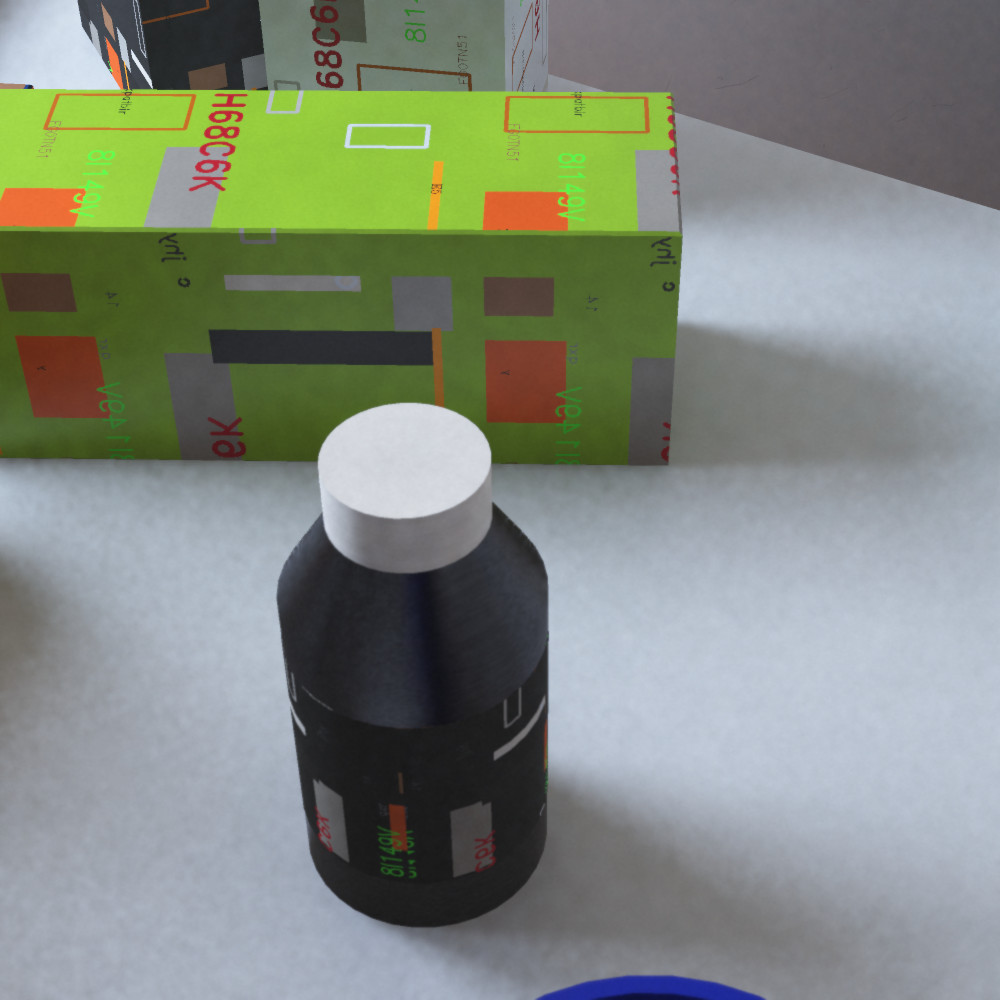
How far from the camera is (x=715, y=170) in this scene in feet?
1.91

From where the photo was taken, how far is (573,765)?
0.41 metres

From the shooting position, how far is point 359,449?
0.33m

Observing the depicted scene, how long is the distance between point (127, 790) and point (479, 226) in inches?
5.84

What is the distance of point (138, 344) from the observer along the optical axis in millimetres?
461

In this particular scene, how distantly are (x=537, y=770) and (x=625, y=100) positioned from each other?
0.610 feet

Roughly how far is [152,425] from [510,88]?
146 millimetres

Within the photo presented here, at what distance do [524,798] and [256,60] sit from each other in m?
0.29

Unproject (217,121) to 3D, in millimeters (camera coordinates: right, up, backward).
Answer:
(-70, 93, -471)

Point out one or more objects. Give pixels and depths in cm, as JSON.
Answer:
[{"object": "bottle", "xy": [417, 673], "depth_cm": 33.3}]

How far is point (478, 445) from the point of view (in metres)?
0.33

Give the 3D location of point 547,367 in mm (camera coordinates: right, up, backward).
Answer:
(11, 32, -461)

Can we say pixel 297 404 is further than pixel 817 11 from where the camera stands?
No

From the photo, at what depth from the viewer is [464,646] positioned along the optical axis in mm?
334

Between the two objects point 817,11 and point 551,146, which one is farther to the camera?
point 817,11

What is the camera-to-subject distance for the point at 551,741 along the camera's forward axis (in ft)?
1.37

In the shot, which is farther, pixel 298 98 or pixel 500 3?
pixel 500 3

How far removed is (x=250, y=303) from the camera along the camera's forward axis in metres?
0.45
